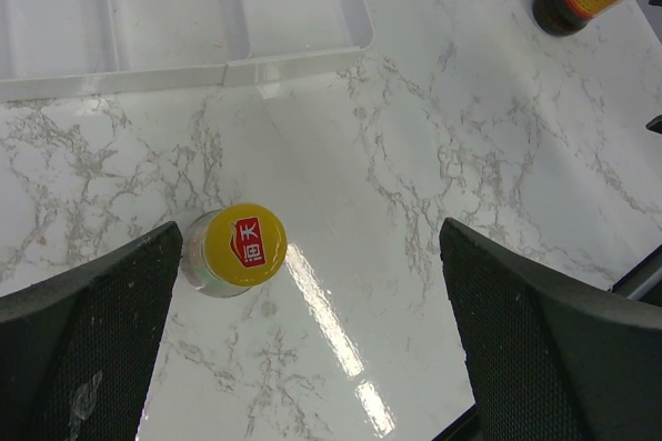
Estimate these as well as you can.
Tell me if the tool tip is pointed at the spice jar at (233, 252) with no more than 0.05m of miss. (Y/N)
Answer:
Y
